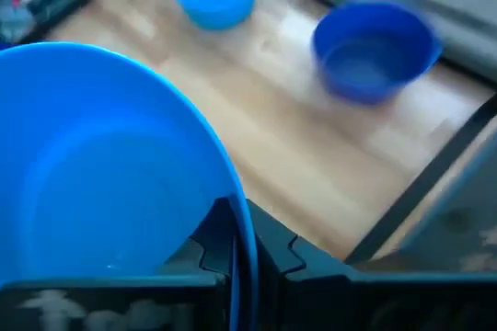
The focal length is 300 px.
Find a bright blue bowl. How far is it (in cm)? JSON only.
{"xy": [216, 15], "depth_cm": 38.1}
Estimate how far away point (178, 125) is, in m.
0.121
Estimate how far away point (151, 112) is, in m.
0.123
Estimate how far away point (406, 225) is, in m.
0.270
